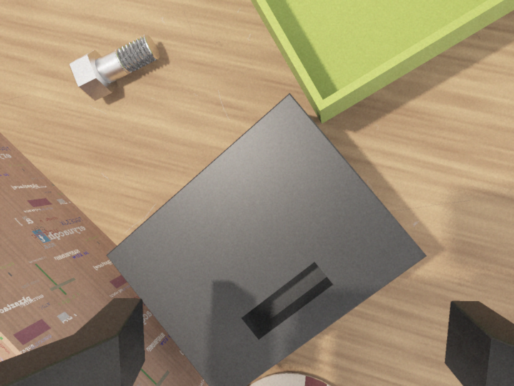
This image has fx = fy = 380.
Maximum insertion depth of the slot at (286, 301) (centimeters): 1.4
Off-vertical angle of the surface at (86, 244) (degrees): 0
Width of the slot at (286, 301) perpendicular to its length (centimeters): 1.0
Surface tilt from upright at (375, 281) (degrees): 90
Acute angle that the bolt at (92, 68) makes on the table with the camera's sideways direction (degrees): 22
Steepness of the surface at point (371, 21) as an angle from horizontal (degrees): 0
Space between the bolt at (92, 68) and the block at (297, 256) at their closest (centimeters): 6.0
